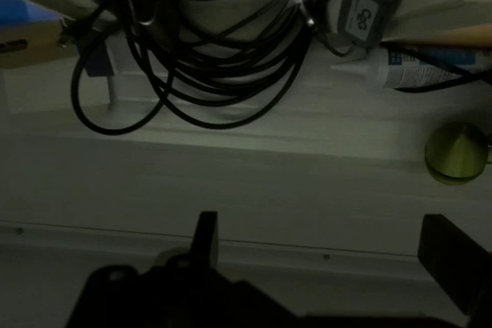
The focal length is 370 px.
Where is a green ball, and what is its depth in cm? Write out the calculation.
Location: (454, 154)
Opposite edges: (456, 121), (456, 182)
Span in pixels = 182 - 121 = 61 px
Real span ≈ 6.3 cm
Distance from the camera = focal length * real span / span in pixels = 370 * 6.3 / 61 = 38.2 cm
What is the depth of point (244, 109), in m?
0.411
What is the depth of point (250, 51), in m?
0.381
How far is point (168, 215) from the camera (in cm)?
45.7
